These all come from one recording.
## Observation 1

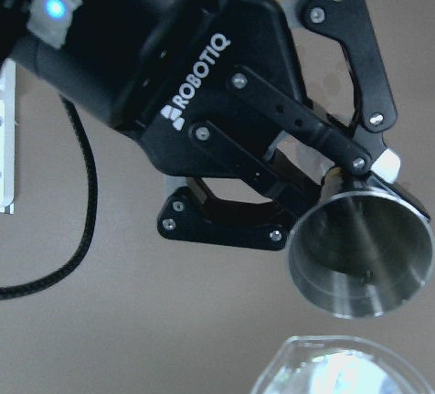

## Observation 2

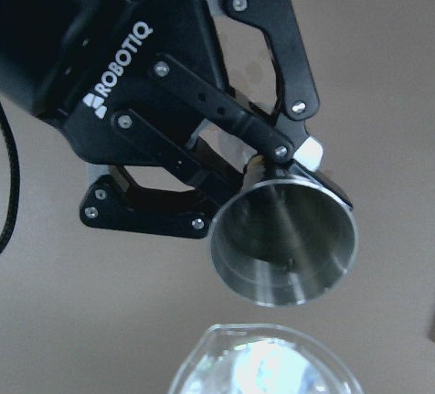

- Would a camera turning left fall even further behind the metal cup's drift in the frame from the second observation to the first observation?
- yes
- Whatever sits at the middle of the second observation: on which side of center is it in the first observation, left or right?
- right
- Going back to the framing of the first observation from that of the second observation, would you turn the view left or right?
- left
